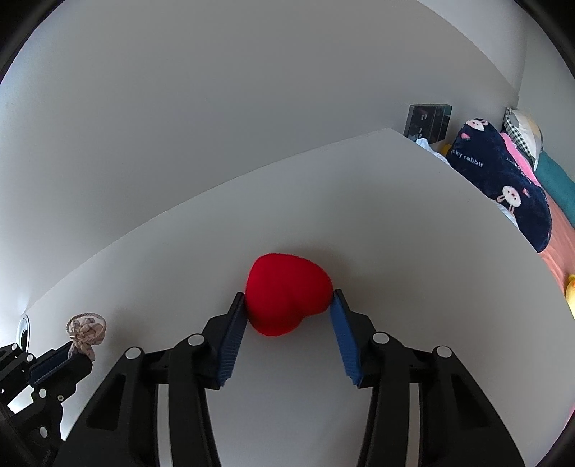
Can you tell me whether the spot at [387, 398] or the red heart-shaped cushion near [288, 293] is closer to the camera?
spot at [387, 398]
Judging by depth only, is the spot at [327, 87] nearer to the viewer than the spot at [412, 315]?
No.
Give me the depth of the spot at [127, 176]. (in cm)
13.5
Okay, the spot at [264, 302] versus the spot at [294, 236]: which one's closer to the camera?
spot at [264, 302]
